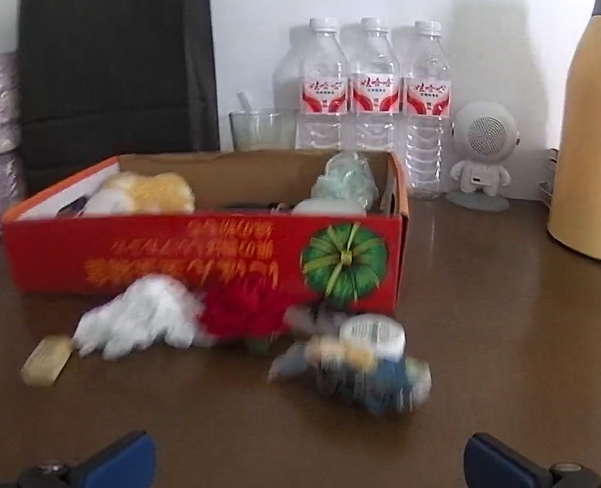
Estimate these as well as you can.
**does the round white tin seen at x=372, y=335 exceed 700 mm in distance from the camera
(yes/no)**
No.

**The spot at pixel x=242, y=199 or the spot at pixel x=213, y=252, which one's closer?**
The spot at pixel x=213, y=252.

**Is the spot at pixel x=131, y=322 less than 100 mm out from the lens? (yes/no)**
No.

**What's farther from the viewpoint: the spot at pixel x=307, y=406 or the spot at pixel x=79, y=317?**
The spot at pixel x=79, y=317.

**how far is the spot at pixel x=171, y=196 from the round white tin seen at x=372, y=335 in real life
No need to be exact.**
292 mm.

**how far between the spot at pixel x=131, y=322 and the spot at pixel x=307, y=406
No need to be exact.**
123 mm.

